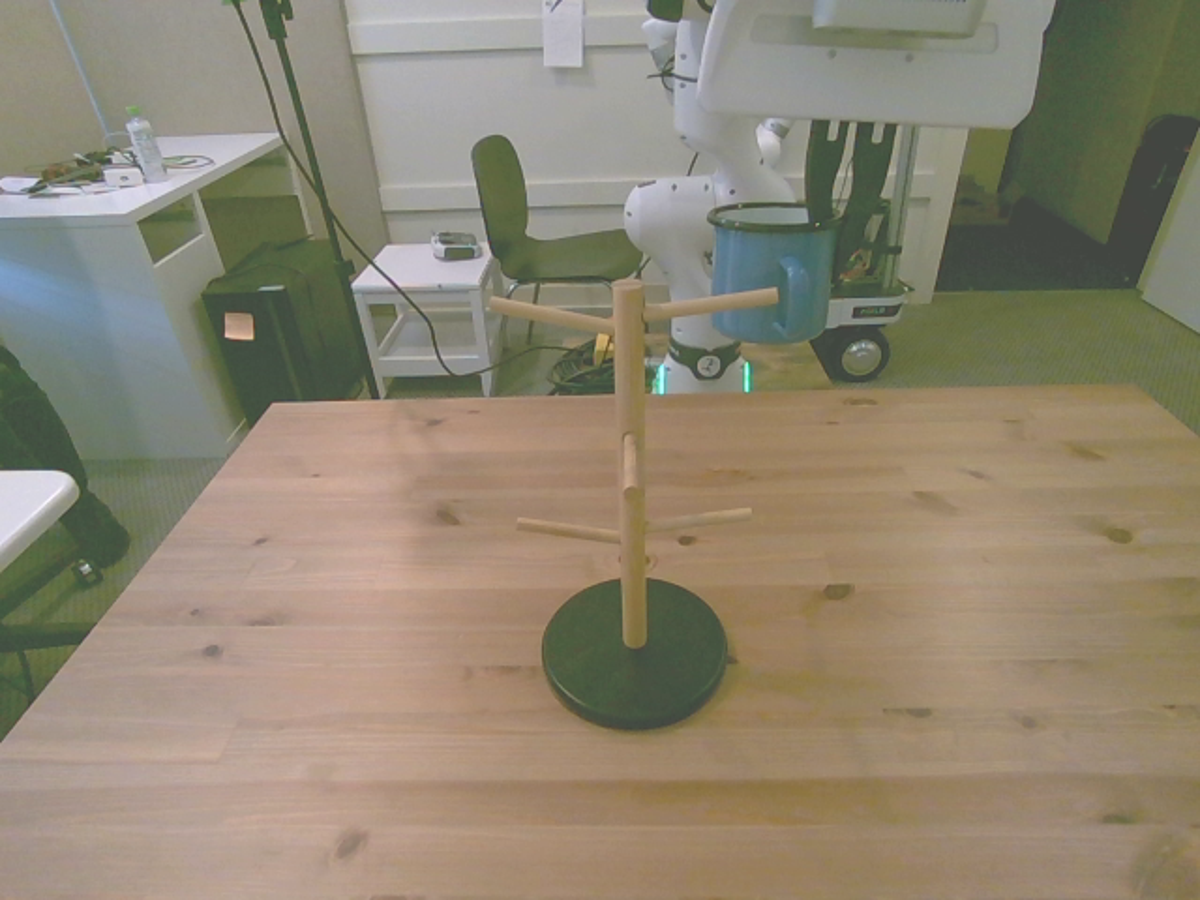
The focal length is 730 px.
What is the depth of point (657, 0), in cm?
81.3
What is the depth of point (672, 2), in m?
0.812
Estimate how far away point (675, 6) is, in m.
0.817
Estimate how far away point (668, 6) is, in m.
0.817
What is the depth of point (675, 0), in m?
0.810
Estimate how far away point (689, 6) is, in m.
0.818
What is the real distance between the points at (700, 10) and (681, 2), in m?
0.025
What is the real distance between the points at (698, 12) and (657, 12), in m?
0.047
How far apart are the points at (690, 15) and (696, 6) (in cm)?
1.8
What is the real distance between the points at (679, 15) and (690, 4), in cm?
2.2
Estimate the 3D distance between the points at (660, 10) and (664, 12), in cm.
0.5
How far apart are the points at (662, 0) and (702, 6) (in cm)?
4.5
